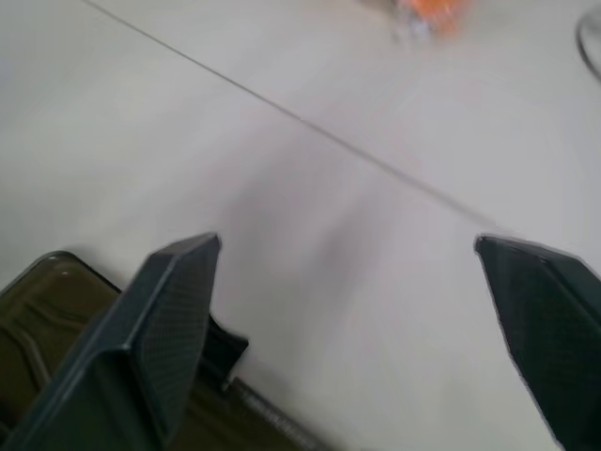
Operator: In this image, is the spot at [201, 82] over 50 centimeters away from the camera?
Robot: no
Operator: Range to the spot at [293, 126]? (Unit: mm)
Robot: about 285 millimeters
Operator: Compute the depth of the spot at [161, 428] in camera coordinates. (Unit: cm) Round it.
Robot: about 7 centimeters
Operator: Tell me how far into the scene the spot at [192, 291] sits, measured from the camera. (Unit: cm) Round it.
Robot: about 8 centimeters
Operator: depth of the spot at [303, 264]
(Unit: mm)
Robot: about 225 millimeters
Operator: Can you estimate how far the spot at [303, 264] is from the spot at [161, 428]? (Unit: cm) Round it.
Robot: about 16 centimeters
